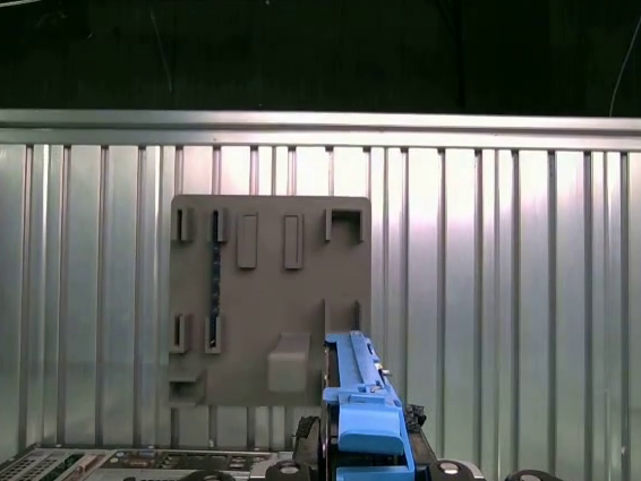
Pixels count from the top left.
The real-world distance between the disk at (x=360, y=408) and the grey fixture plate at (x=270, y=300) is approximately 33.7 centimetres.
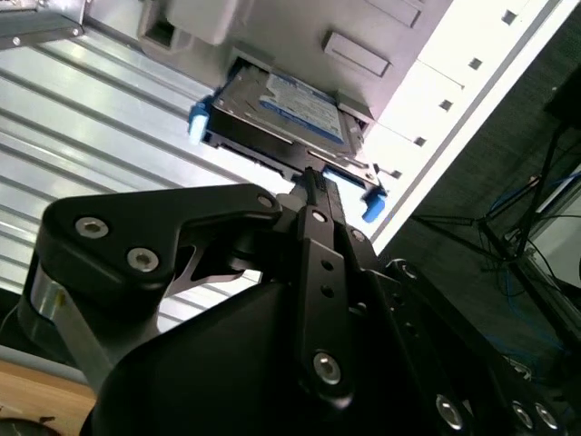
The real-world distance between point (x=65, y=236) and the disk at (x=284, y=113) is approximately 17.0 centimetres.
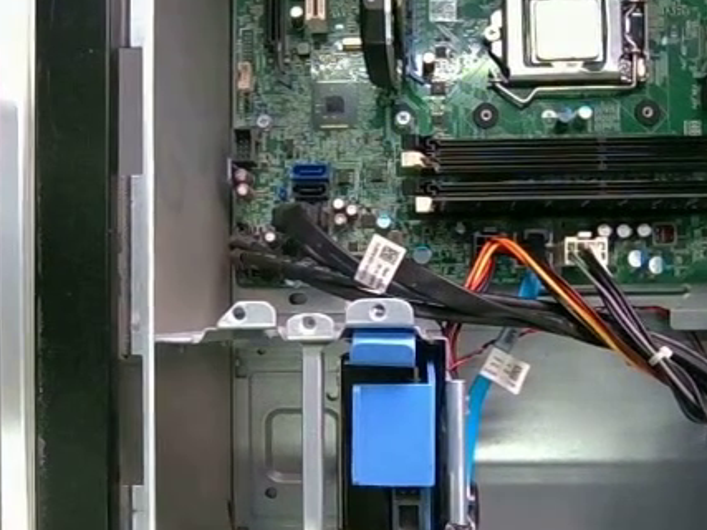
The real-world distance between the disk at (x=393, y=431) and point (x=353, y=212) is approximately 15.5 centimetres.
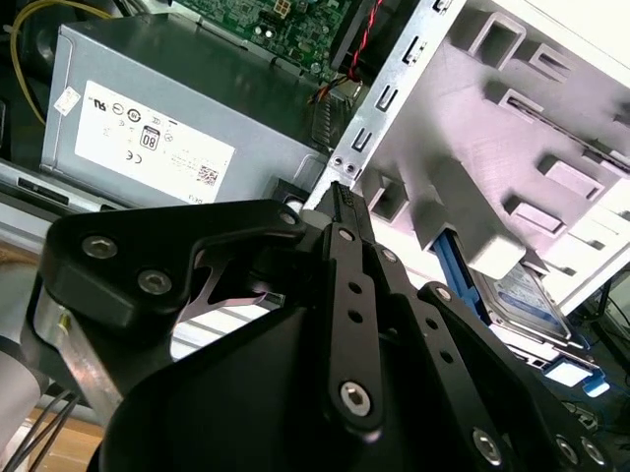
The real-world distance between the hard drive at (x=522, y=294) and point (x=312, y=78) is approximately 24.8 centimetres.
